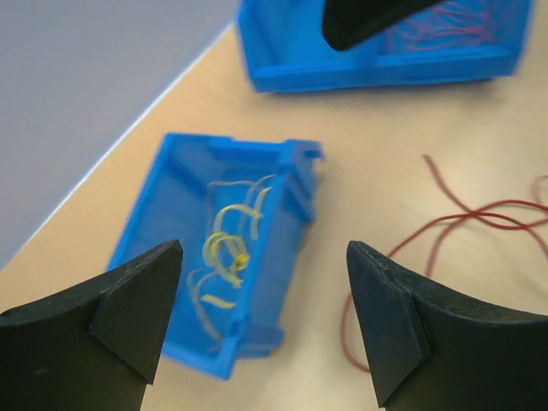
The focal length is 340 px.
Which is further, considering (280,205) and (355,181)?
(355,181)

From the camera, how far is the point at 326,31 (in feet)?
0.433

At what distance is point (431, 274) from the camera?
320 mm

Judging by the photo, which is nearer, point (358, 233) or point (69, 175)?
point (358, 233)

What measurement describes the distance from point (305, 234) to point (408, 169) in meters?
0.136

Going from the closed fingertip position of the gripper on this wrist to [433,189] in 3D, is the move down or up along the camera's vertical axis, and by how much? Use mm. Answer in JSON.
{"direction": "up", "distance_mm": 38}

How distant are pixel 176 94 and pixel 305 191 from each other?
0.339 m

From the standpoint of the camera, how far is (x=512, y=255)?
0.304 m

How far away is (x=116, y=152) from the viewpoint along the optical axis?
546 millimetres

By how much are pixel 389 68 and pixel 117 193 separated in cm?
41.3

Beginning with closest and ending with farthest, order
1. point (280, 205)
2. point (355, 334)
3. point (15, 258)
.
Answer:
point (280, 205), point (355, 334), point (15, 258)

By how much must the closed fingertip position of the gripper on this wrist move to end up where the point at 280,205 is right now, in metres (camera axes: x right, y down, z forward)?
(0.009, -0.021, 0.141)

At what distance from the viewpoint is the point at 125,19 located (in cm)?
46.8

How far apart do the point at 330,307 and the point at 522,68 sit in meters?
0.342

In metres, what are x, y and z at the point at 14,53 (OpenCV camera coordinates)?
(-0.317, -0.190, 0.401)

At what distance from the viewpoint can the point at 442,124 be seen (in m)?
0.377

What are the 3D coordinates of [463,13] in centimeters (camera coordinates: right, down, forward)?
(23.8, -25.1, 42.2)

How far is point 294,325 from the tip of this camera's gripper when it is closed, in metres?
0.222

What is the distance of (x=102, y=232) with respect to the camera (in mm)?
484

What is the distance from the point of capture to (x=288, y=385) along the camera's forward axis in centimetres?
32.3

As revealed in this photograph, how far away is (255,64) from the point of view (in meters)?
0.432

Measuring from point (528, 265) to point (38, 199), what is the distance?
0.636 metres

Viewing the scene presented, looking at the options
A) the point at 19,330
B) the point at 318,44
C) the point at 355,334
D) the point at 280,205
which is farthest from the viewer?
the point at 318,44

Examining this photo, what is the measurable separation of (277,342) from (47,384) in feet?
0.922

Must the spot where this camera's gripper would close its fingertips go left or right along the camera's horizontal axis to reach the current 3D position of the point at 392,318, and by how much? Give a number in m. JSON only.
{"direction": "right", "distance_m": 0.038}

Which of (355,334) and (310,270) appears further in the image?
(310,270)

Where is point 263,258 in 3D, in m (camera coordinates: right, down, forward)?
(-0.011, 0.038, 0.269)
